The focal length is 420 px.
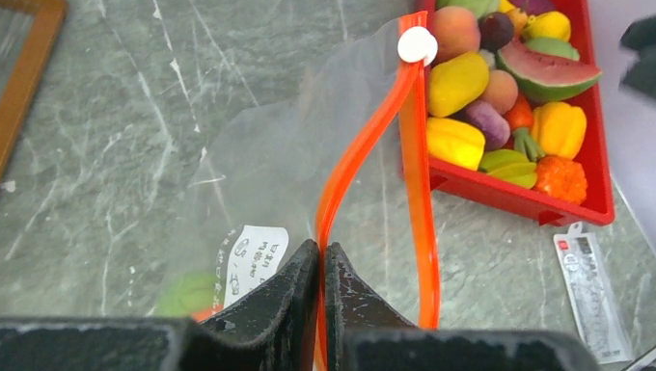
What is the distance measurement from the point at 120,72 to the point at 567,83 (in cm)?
55.6

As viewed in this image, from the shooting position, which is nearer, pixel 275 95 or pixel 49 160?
pixel 49 160

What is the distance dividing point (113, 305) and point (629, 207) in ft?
2.439

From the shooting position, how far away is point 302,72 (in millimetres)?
543

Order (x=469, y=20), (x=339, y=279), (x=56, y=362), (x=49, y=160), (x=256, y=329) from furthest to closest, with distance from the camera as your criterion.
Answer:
(x=469, y=20) → (x=49, y=160) → (x=339, y=279) → (x=256, y=329) → (x=56, y=362)

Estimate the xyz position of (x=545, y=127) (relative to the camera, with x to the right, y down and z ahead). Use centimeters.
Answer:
(30.4, -8.1, 57.3)

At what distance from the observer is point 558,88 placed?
0.555 meters

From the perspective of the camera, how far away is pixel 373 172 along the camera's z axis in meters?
0.518

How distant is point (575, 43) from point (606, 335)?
446 millimetres

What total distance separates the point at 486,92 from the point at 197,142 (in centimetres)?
37.4

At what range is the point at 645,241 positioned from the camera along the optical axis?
0.636m

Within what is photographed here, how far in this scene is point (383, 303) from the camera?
8.7cm

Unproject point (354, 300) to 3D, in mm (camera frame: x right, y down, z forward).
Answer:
(6, 25, 89)

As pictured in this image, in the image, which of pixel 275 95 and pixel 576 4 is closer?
pixel 275 95

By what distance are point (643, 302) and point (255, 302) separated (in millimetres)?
704

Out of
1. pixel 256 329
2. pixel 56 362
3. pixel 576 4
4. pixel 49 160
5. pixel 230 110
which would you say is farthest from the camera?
pixel 576 4

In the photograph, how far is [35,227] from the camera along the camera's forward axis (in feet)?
1.255

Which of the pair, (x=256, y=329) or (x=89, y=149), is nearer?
(x=256, y=329)

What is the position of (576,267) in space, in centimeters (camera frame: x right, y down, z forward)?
(34.6, 11.4, 56.4)

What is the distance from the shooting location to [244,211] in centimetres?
46.8

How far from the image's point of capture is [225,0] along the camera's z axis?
1.783ft

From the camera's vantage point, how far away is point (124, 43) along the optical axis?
478 millimetres

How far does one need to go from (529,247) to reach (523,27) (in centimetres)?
33.3
